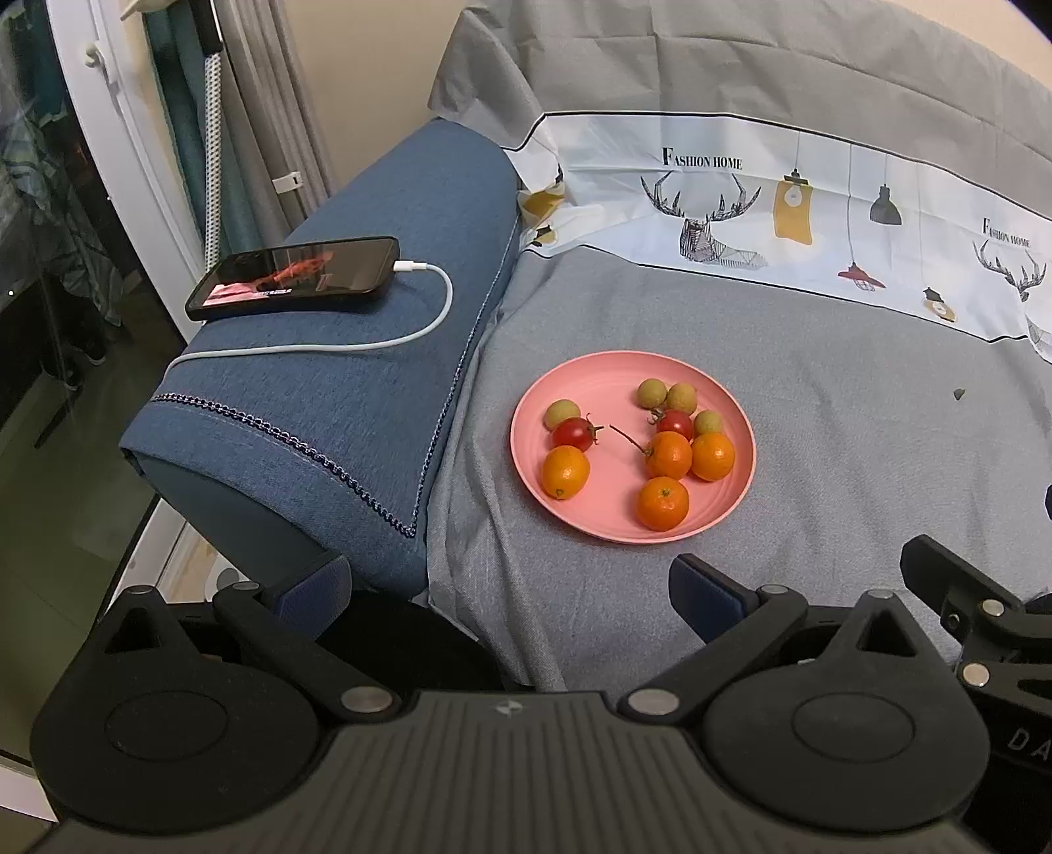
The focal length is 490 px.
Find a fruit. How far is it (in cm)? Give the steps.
Position in the image: (663, 502)
Edges: (662, 477), (662, 531)
Apparent span = 531 - 477 = 54 px
True span ≈ 3.8 cm
Distance = focal length · true span / apparent span = 490 · 3.8 / 54 = 34.5 cm
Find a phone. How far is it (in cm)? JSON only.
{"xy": [334, 274], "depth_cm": 30.9}
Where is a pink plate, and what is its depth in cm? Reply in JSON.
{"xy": [600, 383], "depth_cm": 43.9}
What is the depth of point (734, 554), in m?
0.33
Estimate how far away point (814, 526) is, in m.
0.33
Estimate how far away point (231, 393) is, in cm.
25.3
